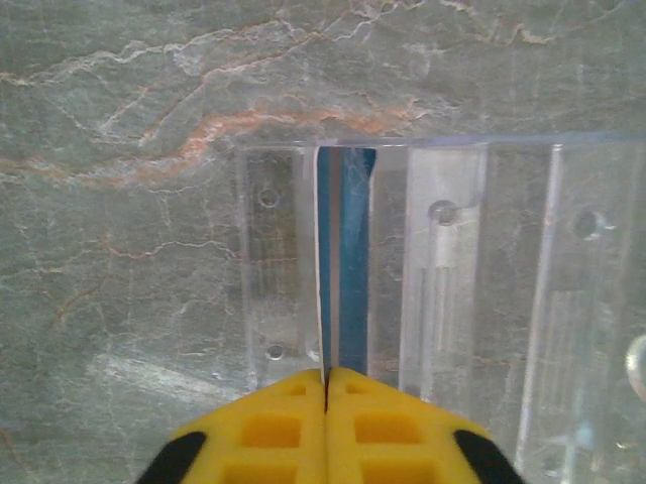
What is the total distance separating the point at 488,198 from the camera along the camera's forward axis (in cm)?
15.4

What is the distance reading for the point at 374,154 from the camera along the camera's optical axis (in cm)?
14.6

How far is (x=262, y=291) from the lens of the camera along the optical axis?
0.154m

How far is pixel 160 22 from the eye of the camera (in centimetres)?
13.1

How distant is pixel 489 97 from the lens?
0.478 feet

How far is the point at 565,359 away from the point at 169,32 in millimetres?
205

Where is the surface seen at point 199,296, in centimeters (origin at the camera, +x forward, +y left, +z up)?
(15.2, 4.9, -2.2)

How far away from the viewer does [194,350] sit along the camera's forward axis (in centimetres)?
15.6

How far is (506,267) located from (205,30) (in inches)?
5.65

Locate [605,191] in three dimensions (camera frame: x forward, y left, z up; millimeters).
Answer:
(158, -112, 19)

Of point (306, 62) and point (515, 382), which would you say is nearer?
point (306, 62)

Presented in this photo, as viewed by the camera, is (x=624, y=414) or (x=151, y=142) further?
(x=624, y=414)

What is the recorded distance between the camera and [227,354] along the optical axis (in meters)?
0.158

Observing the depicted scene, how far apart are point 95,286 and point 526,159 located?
171 millimetres

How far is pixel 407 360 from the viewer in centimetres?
16.5

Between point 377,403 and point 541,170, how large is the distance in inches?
4.87

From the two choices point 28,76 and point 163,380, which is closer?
point 28,76

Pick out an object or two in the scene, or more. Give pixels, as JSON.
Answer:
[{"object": "clear plastic rack", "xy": [454, 304]}, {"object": "thin credit card", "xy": [343, 262]}]
